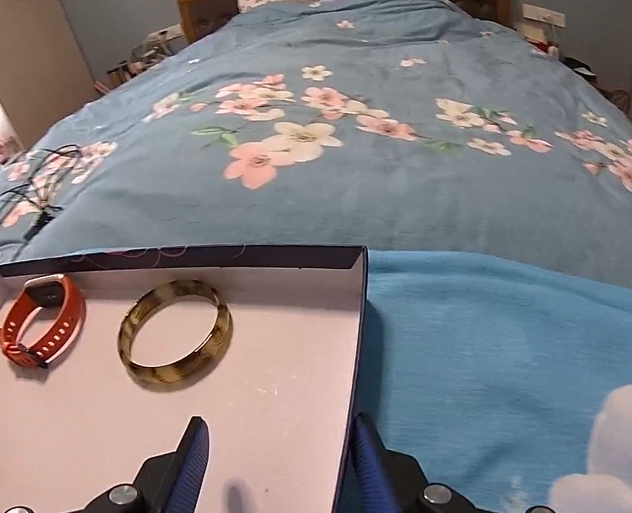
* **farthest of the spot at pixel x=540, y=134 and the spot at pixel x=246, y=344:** the spot at pixel x=540, y=134
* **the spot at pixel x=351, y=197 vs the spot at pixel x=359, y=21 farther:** the spot at pixel x=359, y=21
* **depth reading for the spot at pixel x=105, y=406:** 150 mm
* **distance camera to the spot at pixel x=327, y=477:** 119 mm
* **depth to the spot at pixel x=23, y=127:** 1736 mm
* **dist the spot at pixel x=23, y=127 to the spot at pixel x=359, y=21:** 2035 mm
